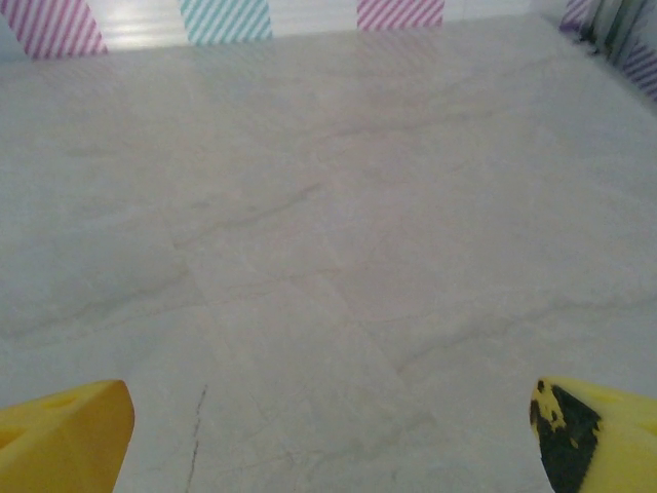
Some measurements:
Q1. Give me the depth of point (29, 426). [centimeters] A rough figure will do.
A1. Along the camera's viewing axis, point (29, 426) is 7 cm out.

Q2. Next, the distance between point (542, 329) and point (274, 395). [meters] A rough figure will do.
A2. In the real scene, point (542, 329) and point (274, 395) are separated by 0.12 m, point to point.

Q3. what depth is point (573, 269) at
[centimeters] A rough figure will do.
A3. Looking through the camera, point (573, 269) is about 20 cm away.

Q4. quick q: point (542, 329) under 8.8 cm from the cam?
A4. no

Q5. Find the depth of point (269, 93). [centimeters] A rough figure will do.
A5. In camera coordinates, point (269, 93) has a depth of 34 cm.

